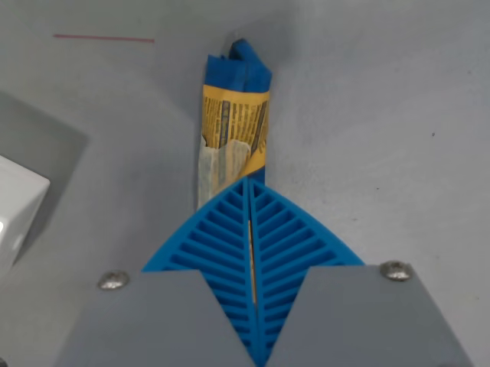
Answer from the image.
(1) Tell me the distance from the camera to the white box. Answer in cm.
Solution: 22.3 centimetres
